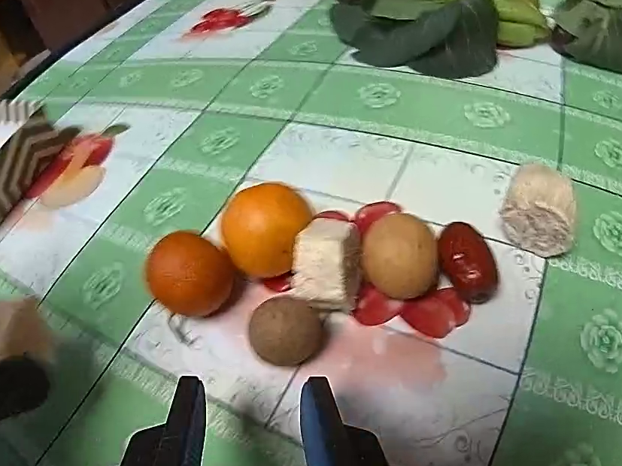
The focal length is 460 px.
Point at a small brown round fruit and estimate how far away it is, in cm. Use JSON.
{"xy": [284, 331], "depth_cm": 13.8}
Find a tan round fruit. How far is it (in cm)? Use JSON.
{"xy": [398, 256], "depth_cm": 13.7}
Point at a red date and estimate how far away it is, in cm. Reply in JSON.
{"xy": [465, 262], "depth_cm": 13.4}
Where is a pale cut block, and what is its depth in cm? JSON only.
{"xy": [327, 262], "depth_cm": 14.0}
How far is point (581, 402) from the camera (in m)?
0.11
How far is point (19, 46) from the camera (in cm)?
173.8
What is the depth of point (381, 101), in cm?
22.1
